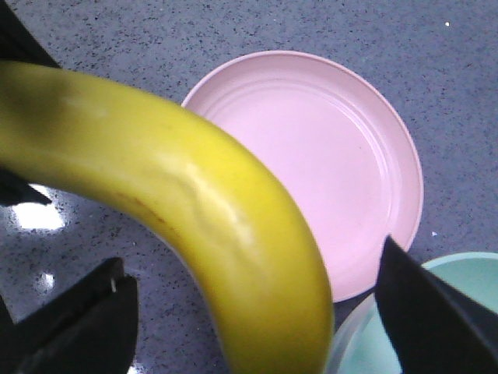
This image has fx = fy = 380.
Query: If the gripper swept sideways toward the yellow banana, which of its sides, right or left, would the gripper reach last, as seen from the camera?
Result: left
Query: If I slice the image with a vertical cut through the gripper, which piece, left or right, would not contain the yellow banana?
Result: right
